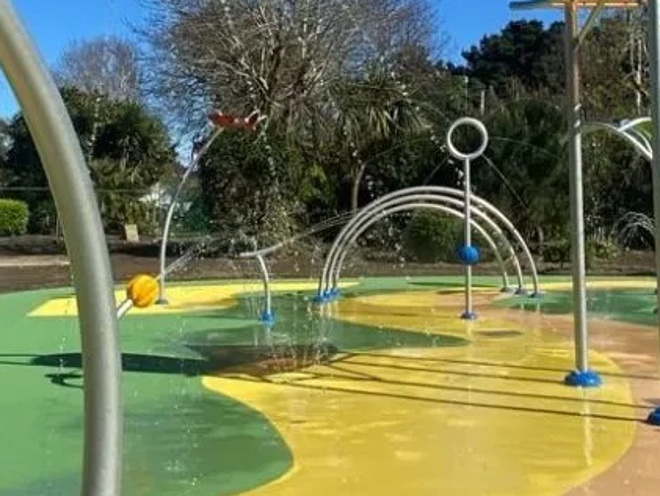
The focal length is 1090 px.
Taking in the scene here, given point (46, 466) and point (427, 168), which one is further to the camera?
point (427, 168)

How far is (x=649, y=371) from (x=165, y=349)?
16.4 ft

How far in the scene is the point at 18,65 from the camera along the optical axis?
95.8 inches

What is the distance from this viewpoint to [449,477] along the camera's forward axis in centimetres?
601

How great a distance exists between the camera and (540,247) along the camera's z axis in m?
25.4

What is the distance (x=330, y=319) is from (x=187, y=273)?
9.42m

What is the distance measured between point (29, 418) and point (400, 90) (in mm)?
21928

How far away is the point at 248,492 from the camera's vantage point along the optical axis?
5.83 m

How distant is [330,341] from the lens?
40.2 ft

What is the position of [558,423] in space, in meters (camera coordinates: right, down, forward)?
(1.57, 1.20, 7.47)

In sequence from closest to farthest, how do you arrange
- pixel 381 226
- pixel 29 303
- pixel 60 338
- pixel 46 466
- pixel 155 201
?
1. pixel 46 466
2. pixel 60 338
3. pixel 29 303
4. pixel 381 226
5. pixel 155 201

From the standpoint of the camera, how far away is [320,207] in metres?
28.4

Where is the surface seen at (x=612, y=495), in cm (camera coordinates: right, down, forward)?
(144, 126, 556)

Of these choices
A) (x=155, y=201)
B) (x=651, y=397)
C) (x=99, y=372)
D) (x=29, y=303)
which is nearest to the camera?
(x=99, y=372)

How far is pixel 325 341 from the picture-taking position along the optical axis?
12.3 metres

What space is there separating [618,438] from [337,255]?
9596 millimetres

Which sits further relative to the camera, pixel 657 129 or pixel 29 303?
pixel 29 303

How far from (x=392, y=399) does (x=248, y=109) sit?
21.1 meters

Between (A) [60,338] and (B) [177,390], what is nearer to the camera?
(B) [177,390]

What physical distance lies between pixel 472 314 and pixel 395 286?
5.42 metres

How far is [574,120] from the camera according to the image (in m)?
8.58

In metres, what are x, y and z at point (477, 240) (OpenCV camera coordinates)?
(3.40, -0.16, 25.28)

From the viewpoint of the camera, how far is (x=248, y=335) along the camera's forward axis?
512 inches
